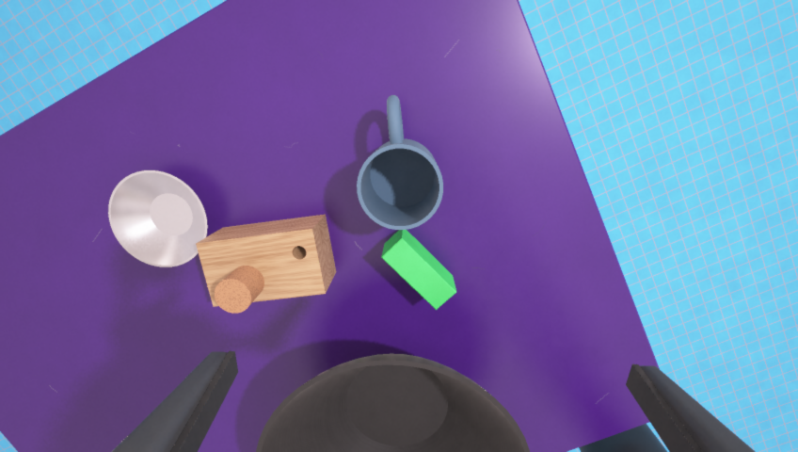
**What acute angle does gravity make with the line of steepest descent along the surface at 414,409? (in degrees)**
90°

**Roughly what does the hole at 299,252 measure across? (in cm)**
1.2 cm

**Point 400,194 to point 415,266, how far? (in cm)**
7.1 cm

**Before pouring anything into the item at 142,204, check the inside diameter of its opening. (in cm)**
8.8 cm

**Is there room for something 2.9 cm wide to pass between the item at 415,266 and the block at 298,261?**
yes

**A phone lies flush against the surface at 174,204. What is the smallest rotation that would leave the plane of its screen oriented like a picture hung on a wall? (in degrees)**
90°

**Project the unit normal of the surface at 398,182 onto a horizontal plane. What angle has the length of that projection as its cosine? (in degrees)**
90°

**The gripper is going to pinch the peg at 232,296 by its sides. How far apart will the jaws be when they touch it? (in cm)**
3.0 cm

